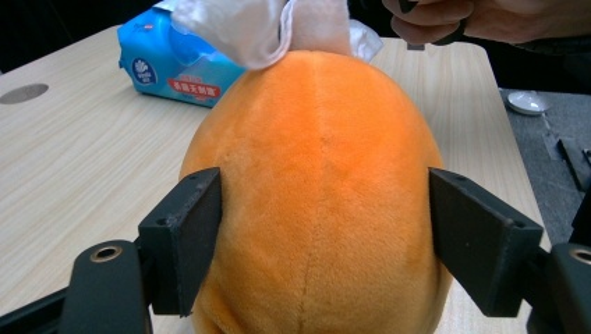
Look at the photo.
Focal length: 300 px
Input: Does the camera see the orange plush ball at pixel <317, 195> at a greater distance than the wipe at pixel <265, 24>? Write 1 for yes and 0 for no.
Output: 0
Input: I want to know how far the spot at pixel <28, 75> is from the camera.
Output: 394 mm
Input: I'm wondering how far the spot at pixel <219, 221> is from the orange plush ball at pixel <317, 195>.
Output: 30 mm
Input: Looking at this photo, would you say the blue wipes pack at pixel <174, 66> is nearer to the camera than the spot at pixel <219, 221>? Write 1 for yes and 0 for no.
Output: 0
